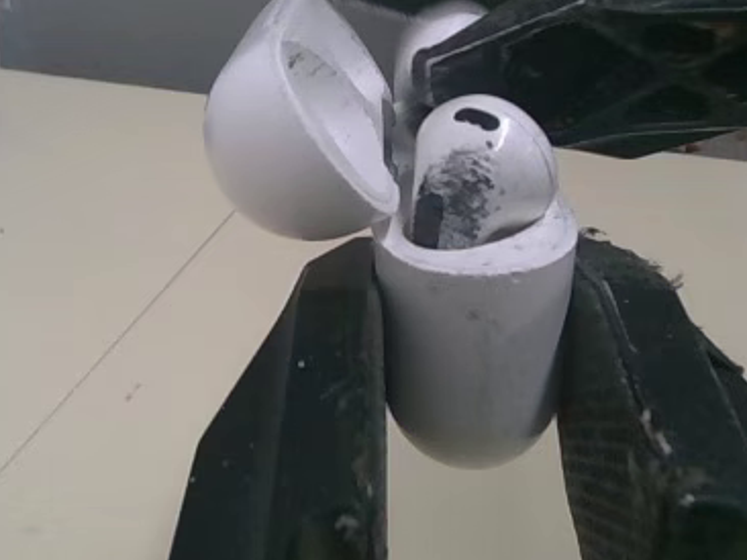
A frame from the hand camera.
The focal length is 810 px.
which one is shorter in length in real life, the lid or the earbud? Answer in JSON.
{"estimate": "earbud"}
Relative position in the image: is the lid right or left of the earbud? Answer in JSON.
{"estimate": "left"}
